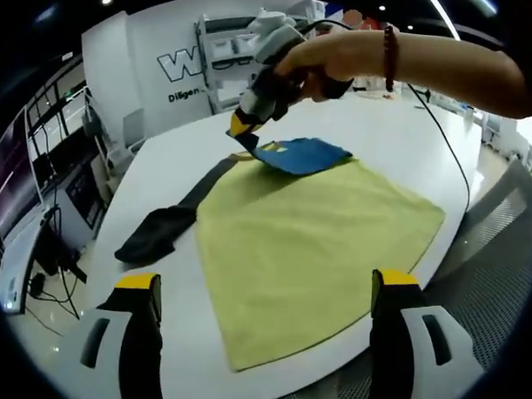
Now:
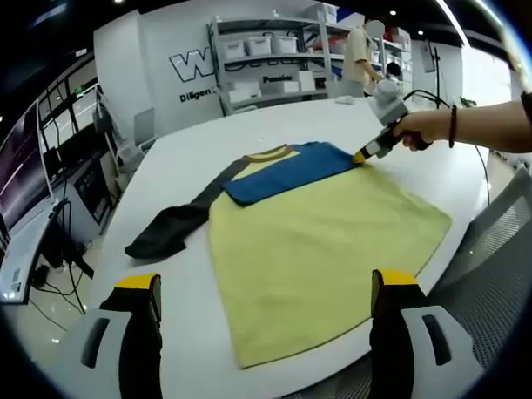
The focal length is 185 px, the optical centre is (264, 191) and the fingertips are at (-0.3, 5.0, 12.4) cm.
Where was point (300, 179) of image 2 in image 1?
[290, 176]
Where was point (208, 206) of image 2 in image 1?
[196, 207]
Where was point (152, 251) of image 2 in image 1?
[142, 254]
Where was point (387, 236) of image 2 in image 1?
[380, 231]
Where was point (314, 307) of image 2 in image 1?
[307, 307]
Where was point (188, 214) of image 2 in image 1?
[176, 216]
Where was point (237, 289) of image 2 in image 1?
[228, 291]
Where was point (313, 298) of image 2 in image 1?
[305, 297]
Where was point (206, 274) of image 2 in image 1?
[196, 276]
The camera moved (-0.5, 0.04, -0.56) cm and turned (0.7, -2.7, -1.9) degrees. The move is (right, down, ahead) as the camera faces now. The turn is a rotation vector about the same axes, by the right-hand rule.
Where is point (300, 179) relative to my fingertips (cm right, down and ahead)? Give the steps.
Match in image 1: (290, 176)
Lens distortion: small
With the camera's turn undone = (290, 176) rotated by (-0.7, 2.7, 1.9) degrees = (299, 179)
Disparity in x = 299 - 300 = -1 px, too small to triangulate
Estimated depth ≈ 35.1 cm
Right of the camera ≈ 7.0 cm
Down from the camera ≈ -2.3 cm
Offset = (right, down, depth) - fingertips = (7.0, -2.3, 35.1) - (-0.3, 5.0, 12.4) = (7.3, -7.3, 22.7) cm
Would the fingertips close on that exact spot? no
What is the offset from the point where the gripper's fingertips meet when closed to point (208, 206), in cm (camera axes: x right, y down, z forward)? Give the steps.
Match in image 1: (196, 207)
Lens distortion: small
With the camera's turn undone = (196, 207) rotated by (-0.7, 2.7, 1.9) degrees = (205, 207)
Disparity in x = 205 - 208 = -3 px, too small to triangulate
Estimated depth ≈ 32.1 cm
Right of the camera ≈ -10.1 cm
Down from the camera ≈ 2.7 cm
Offset = (right, down, depth) - fingertips = (-10.1, 2.7, 32.1) - (-0.3, 5.0, 12.4) = (-9.8, -2.3, 19.7) cm
Would the fingertips close on that exact spot? no
